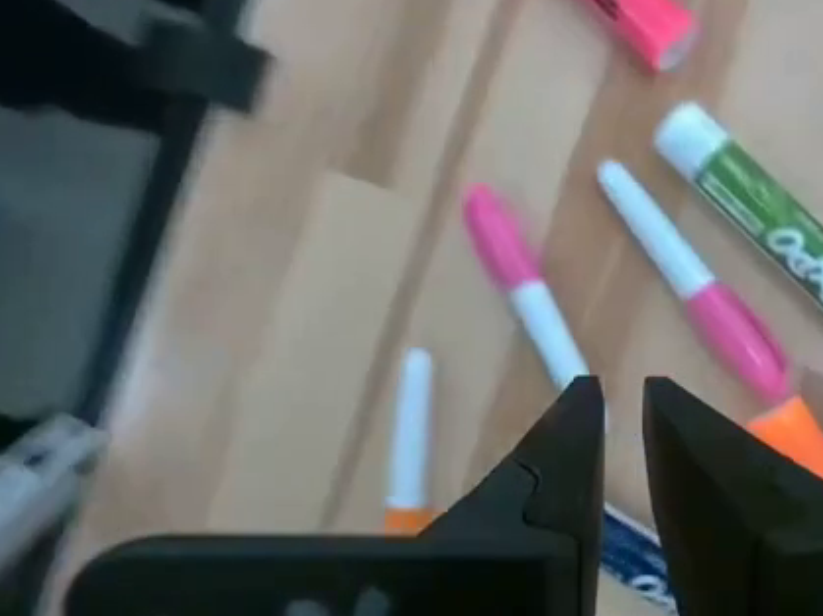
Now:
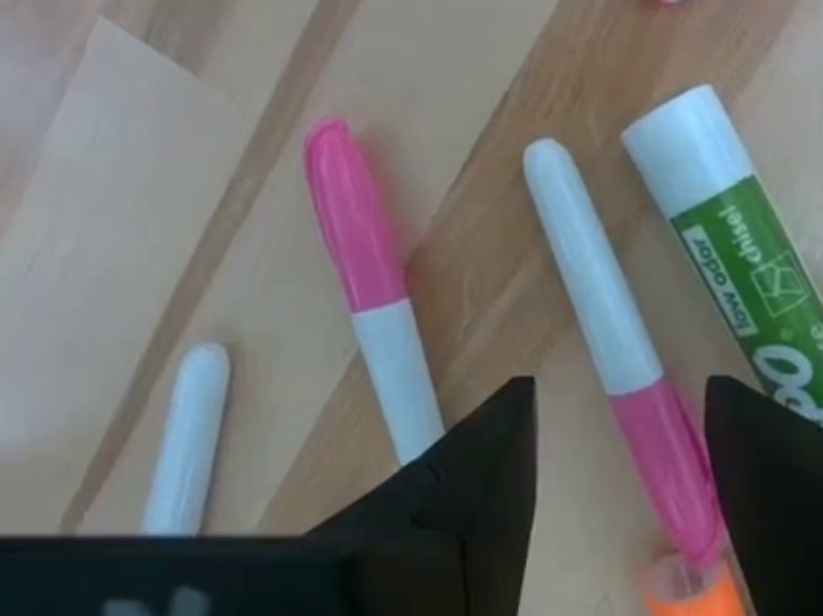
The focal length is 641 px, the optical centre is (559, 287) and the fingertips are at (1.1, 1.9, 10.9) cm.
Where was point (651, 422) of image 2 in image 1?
[713, 312]
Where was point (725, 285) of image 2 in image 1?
[736, 204]
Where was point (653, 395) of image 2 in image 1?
[711, 294]
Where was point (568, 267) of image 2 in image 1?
[639, 229]
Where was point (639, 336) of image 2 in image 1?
[694, 260]
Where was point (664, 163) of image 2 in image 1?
[681, 146]
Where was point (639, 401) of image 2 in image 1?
[703, 300]
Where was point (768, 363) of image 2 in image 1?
[777, 243]
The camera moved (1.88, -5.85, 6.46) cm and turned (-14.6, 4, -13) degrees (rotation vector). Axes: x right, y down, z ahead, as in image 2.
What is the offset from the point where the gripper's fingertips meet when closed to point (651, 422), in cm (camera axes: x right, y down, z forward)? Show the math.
Match in image 1: (713, 312)
Lens distortion: small
Corrected for the turn = (713, 312) rotated by (14.6, -4, 13) degrees = (678, 178)
Shift in y = 178 − 422 = -244 px
Pixels from centre = 178 − 287 = -109 px
Depth = (focal length × move down − pixels from centre × move ahead) / shift = (641 × (-5.85) − (-109) × 6.46) / (-244) = (-3749.85 − (-704.14)) / (-244) = -3045.71 / (-244) = 12.5 cm
Right of the camera = (x − centre x) × depth / focal length = (651 − 559) × 12.5 / 641 = 1.8 cm
Down from the camera = (y − centre y) × depth / focal length = (422 − 287) × 12.5 / 641 = 2.6 cm
Offset = (right, down, depth) − fingertips = (1.8, 2.6, 12.5) − (1.1, 1.9, 10.9) = (0.7, 0.7, 1.6) cm
If I closed now, would that point be between the fingertips? maybe
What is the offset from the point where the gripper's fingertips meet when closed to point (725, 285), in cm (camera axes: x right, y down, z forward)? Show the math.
Match in image 1: (736, 204)
Lens distortion: small
Corrected for the turn = (736, 204) rotated by (14.6, -4, 13) degrees = (731, 73)
Shift in y = 73 − 285 = -212 px
Pixels from centre = 73 − 287 = -214 px
Depth = (focal length × move down − pixels from centre × move ahead) / shift = (641 × (-5.85) − (-214) × 6.46) / (-212) = (-3749.85 − (-1382.44)) / (-212) = -2367.41 / (-212) = 11.2 cm
Right of the camera = (x − centre x) × depth / focal length = (725 − 559) × 11.2 / 641 = 2.9 cm
Down from the camera = (y − centre y) × depth / focal length = (285 − 287) × 11.2 / 641 = 0.0 cm
Offset = (right, down, depth) − fingertips = (2.9, 0.0, 11.2) − (1.1, 1.9, 10.9) = (1.8, -1.9, 0.3) cm
If I closed now, would that point be between the fingertips? maybe
